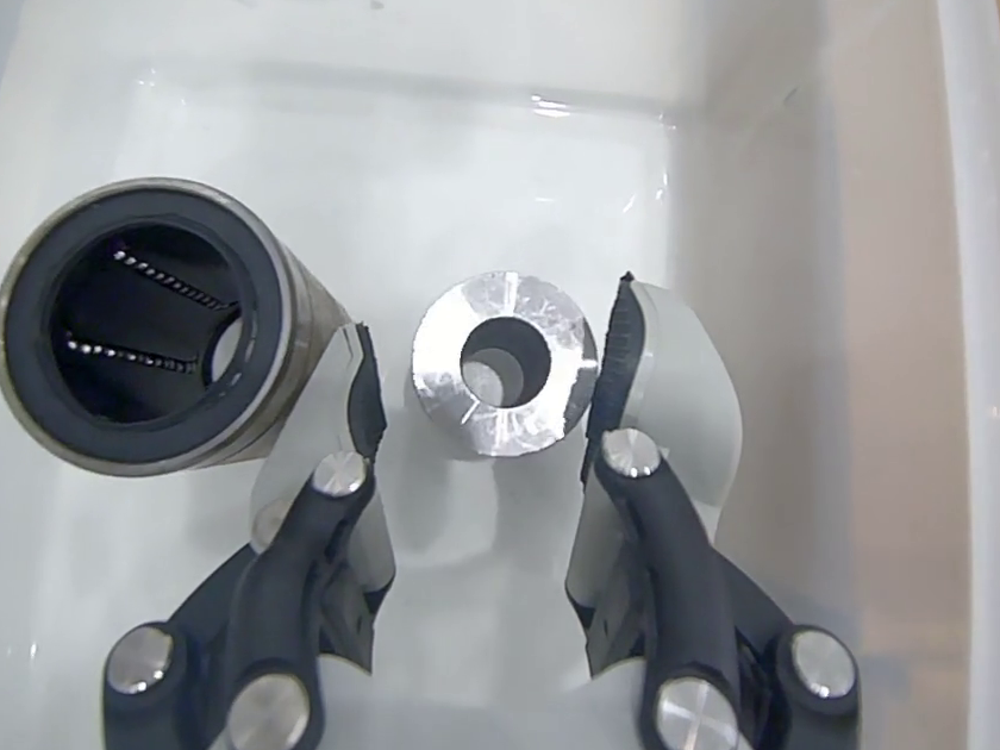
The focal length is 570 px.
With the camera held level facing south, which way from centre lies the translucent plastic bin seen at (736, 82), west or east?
west
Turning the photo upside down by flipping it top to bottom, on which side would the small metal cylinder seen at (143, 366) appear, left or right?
left
